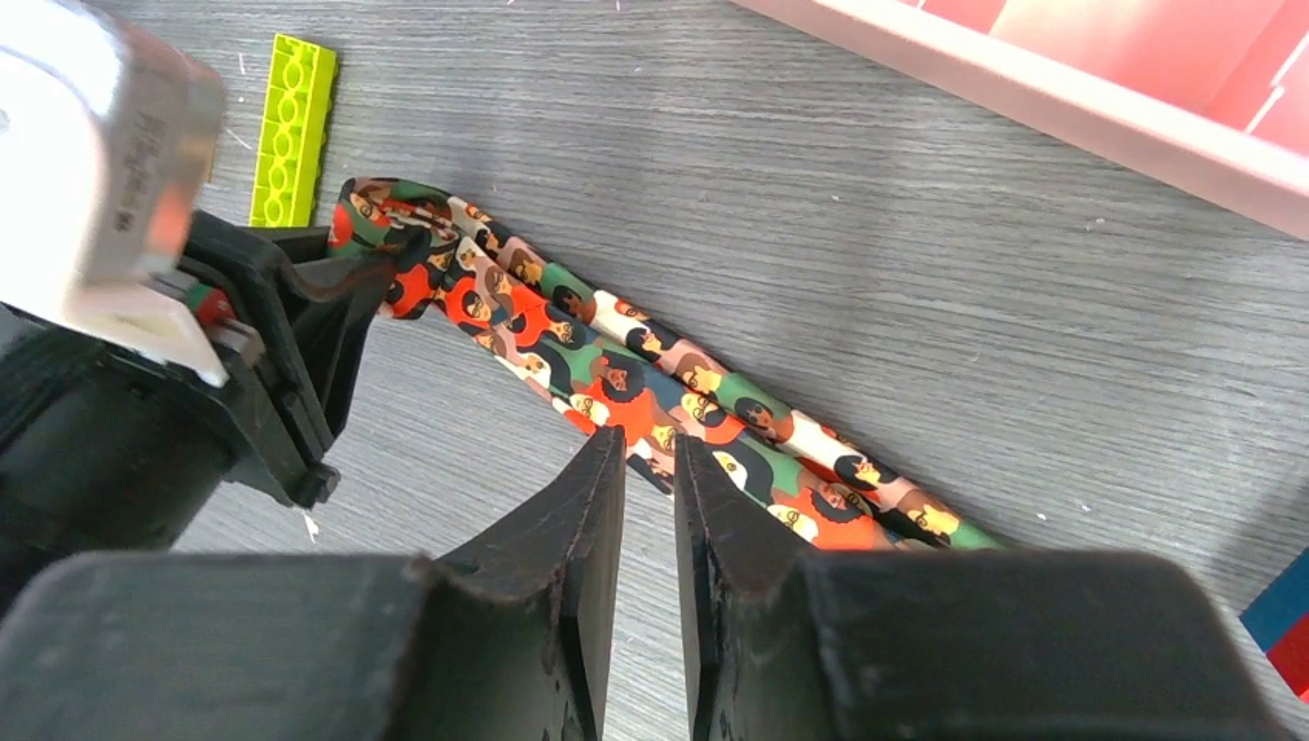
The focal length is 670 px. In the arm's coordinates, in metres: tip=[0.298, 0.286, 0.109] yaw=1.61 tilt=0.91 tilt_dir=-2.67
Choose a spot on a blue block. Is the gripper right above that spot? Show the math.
Blue block: at (1278, 605)
Spot straight below the gripper: (771, 404)
Gap right in the image ~ 0.134 m
Gap up in the image ~ -0.044 m
Image right, in the arm's axes = (cos(yaw), sin(yaw)) = (cos(1.61), sin(1.61)) = (-0.039, 0.999)
Image up, in the arm's axes = (-sin(yaw), cos(yaw)) = (-0.999, -0.039)
Move = gap right * image right + gap up * image up = 0.134 * (-0.039, 0.999) + (-0.044) * (-0.999, -0.039) = (0.039, 0.136) m
Goal = tip + move = (0.298, 0.286) + (0.039, 0.136) = (0.337, 0.422) m
Distance to move = sqrt(0.039**2 + 0.136**2) = 0.141 m
Lined up (within 0.02 m)? 0.141 >= 0.02, so no
